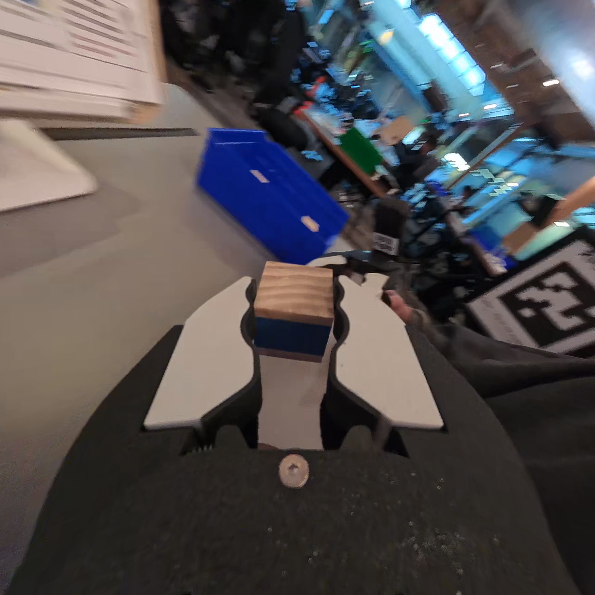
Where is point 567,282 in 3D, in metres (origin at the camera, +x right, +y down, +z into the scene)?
(0.609, -0.033, 0.562)

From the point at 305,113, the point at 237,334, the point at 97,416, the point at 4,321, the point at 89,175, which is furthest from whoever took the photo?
the point at 305,113

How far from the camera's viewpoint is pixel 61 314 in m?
0.24

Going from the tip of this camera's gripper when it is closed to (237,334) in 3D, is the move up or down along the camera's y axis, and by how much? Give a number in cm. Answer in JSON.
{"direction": "down", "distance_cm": 2.3}

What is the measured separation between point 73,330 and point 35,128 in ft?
1.02

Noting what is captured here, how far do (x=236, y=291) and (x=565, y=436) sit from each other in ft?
1.46

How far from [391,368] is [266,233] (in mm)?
437

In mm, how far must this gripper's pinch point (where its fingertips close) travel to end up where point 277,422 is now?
234

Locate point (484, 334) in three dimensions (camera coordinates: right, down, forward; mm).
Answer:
(511, 102, 682)

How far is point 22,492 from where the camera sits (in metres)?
0.17

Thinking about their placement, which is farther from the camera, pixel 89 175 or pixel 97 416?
pixel 89 175

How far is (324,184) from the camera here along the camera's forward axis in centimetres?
178.4

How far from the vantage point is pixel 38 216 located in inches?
10.83

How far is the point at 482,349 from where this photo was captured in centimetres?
45.2

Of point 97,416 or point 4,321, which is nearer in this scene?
point 97,416

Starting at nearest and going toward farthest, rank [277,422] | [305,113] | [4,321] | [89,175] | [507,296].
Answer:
[4,321] < [277,422] < [89,175] < [507,296] < [305,113]

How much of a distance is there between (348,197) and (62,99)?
3661mm

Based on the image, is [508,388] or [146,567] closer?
[146,567]

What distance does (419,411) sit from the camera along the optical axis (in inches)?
2.51

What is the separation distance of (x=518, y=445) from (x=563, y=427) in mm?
57

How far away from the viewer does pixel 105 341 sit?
0.25 meters

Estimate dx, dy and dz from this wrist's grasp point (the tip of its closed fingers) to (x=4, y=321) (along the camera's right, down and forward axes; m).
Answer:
(-0.246, 0.030, 0.068)

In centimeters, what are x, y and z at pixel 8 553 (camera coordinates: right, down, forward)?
(-17.8, 15.7, 15.3)

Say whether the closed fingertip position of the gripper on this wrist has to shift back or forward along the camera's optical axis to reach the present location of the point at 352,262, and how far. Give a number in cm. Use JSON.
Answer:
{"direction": "forward", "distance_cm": 21.8}

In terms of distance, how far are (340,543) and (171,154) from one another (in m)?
0.60

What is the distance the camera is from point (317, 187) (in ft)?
1.95

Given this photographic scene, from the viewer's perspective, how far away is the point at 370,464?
50 millimetres
